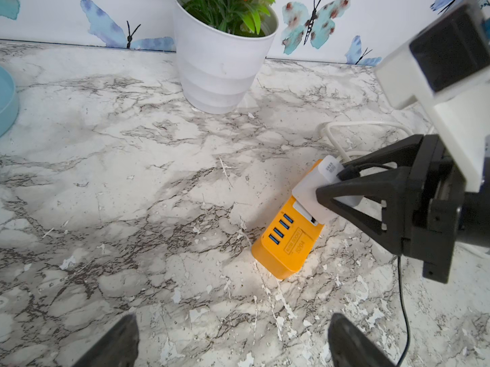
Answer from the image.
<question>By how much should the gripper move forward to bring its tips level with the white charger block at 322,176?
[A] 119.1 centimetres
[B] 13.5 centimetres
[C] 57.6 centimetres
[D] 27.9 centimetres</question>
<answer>[B] 13.5 centimetres</answer>
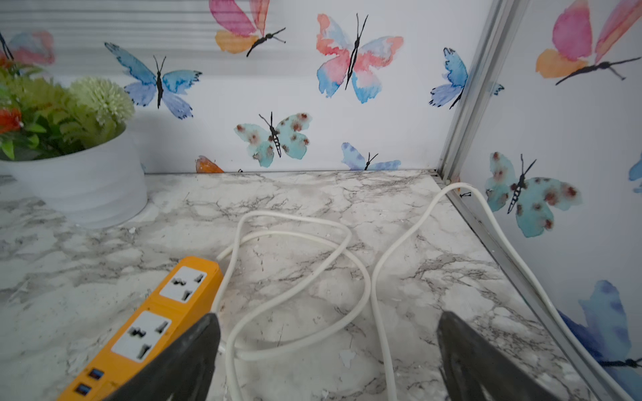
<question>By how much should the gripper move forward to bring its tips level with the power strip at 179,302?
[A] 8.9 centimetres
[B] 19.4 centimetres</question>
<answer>[A] 8.9 centimetres</answer>
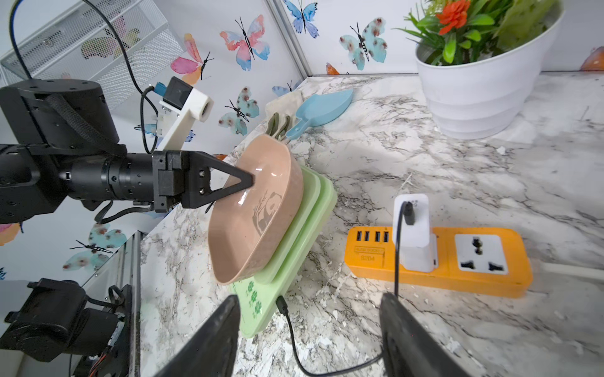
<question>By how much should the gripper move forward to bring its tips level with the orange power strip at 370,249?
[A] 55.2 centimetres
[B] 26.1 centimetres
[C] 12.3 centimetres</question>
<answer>[C] 12.3 centimetres</answer>
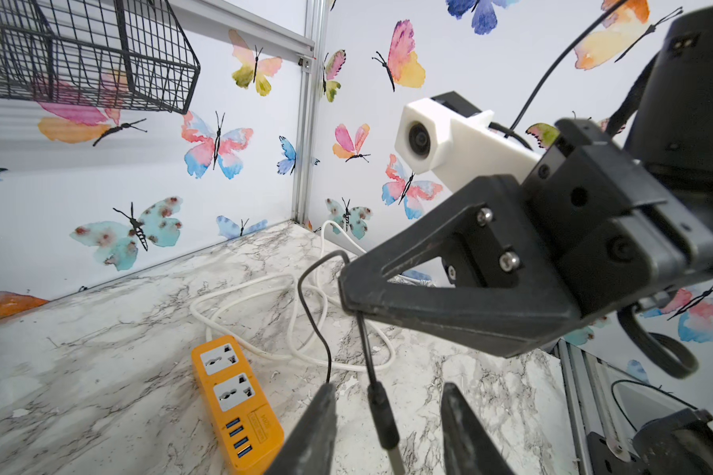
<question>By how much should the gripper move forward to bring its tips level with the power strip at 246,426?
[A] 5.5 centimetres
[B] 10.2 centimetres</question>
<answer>[B] 10.2 centimetres</answer>
